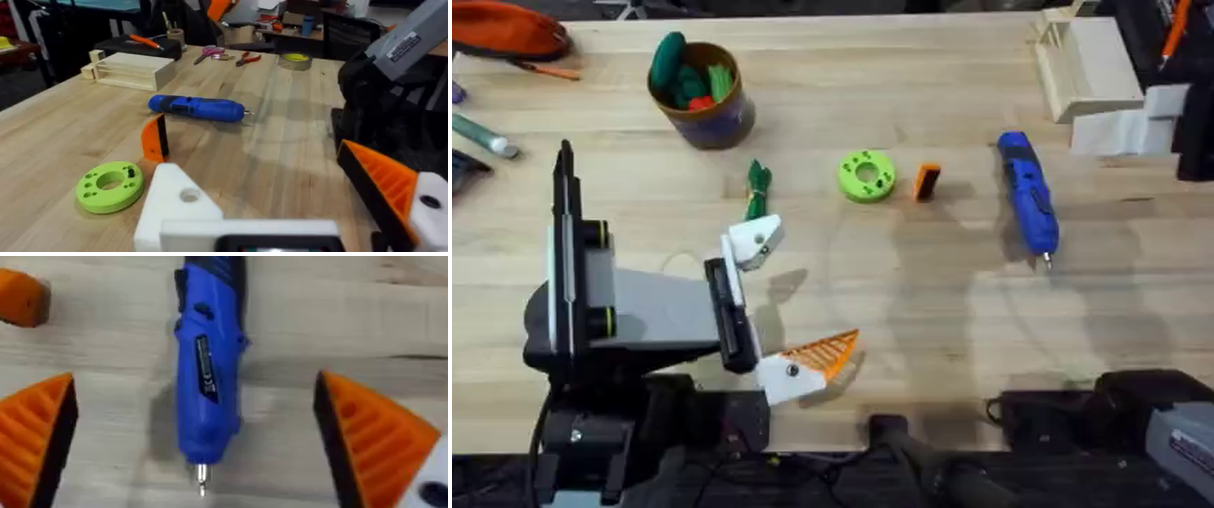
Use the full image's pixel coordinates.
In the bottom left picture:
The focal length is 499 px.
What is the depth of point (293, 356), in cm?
40.8
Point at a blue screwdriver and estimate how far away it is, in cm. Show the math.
Pixel: (208, 338)
Endpoints: (177, 346), (247, 345)
Size in pixels = sqrt((247 - 177)**2 + (346 - 345)**2) = 70 px
True size ~ 5.4 cm
Distance from the camera = focal length * true size / size in pixels = 499 * 5.4 / 70 = 38.5 cm
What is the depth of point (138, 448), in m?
0.409
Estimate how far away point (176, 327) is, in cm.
38.6
